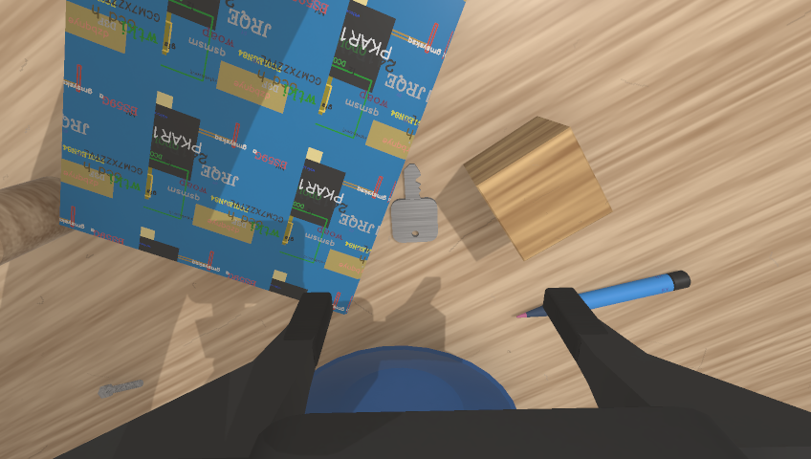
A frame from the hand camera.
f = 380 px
Determine whether the gripper is lined up with the plate at <404, 382> to a tolerance of 2 inches.
=> Nope
Estimate how much forward motion is left before the fingertips draw level with the pen at <626, 292>.
=> Roughly 3.4 inches
Aligning with the bolt at <112, 389>. Lateral correction? Vertical correction?
=> Left: 8.2 inches; down: 5.2 inches
What is the remaining forward travel for the fingers to reach the key at <414, 211>?
=> Roughly 3.7 inches
how far ahead along the gripper direction is the cylinder at <30, 217>
=> Roughly 2.7 inches
In the tool frame, what's the up-or-down component of the offset to the block at <538, 185> from the tool axis?
=> Up: 0.9 inches
how far do the fingers have to go forward to get to the book at <246, 129>
=> Roughly 2.9 inches
